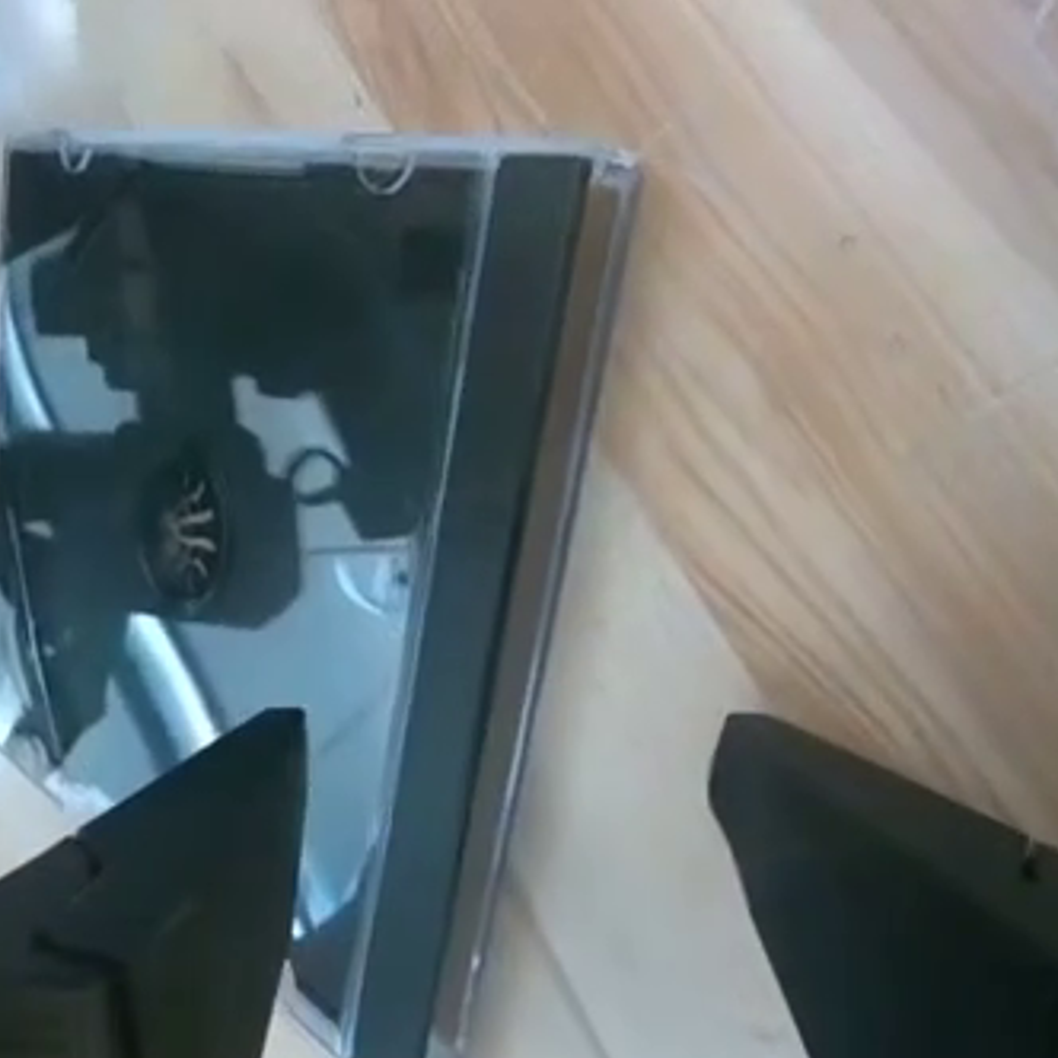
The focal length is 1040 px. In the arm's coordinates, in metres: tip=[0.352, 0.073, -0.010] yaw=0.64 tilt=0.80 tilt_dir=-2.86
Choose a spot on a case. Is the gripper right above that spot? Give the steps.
Case: pixel (297, 517)
Where the gripper would land: (553, 740)
Error right in the image ≈ -0.035 m
Error up in the image ≈ 0.023 m
Image right, in the arm's axes = (cos(yaw), sin(yaw)) = (cos(0.64), sin(0.64)) = (0.802, 0.597)
Image up, in the arm's axes = (-sin(yaw), cos(yaw)) = (-0.597, 0.802)
Move = error right * image right + error up * image up = -0.035 * (0.802, 0.597) + 0.023 * (-0.597, 0.802) = (-0.042, -0.002) m
New position = tip + move = (0.352, 0.073) + (-0.042, -0.002) = (0.310, 0.071) m
Distance to move = sqrt((-0.042)^2 + (-0.002)^2) = 0.042 m
Lined up (within 0.02 m)? 0.042 >= 0.02, so no
